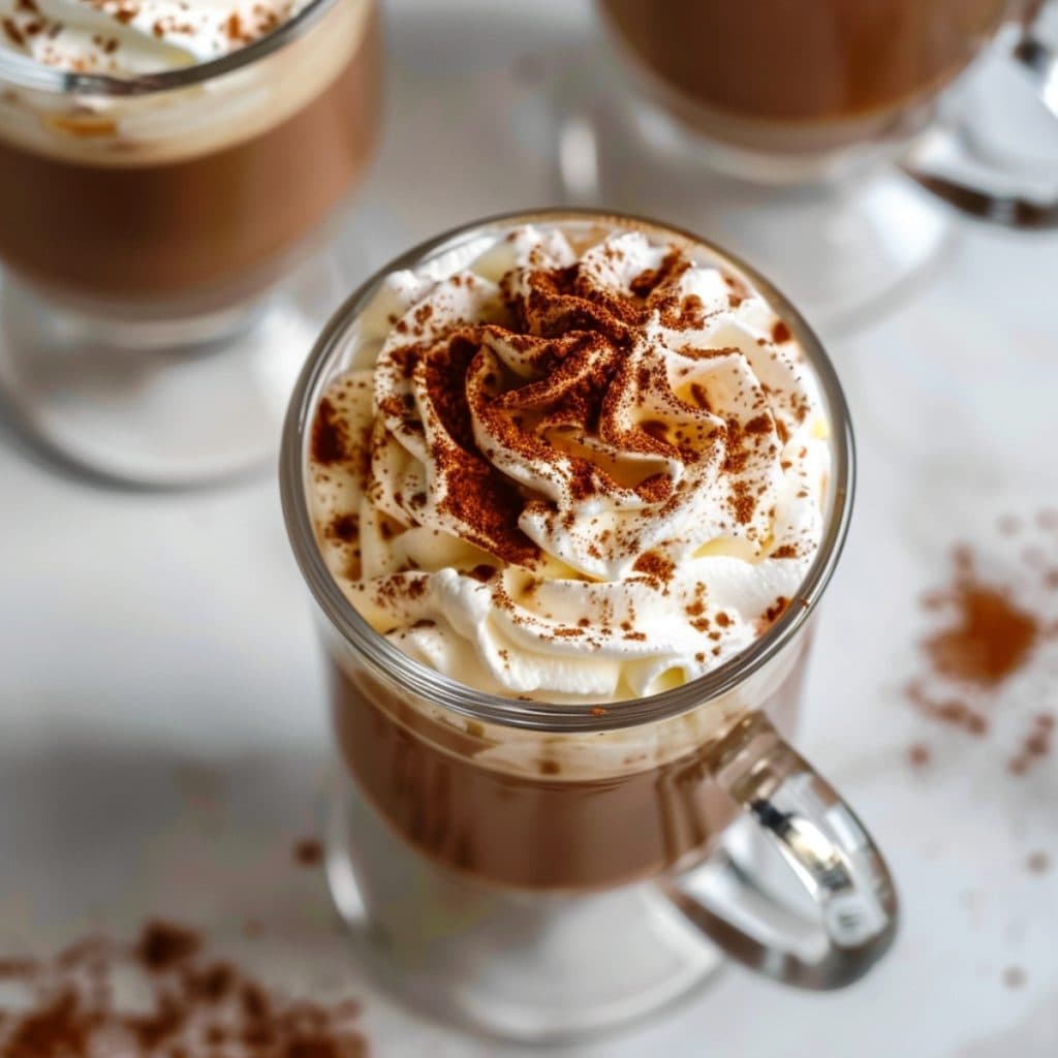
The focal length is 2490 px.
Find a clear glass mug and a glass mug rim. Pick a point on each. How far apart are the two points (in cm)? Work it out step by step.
Clear glass mug: pixel (585, 795), depth ≈ 36.2 cm
Glass mug rim: pixel (521, 707), depth ≈ 33.6 cm
Offset across the image ≈ 1.7 cm
Depth offset = 36.2 - 33.6 = 2.6 cm
Straight-line distance = sqrt(offset across the image^2 + depth offset^2) = sqrt(1.7^2 + 2.6^2) = 3.1 cm
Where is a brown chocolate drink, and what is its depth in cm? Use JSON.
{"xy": [538, 803], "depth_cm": 36.5}
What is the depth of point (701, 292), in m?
0.359
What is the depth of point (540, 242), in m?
0.368
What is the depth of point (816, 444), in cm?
35.7
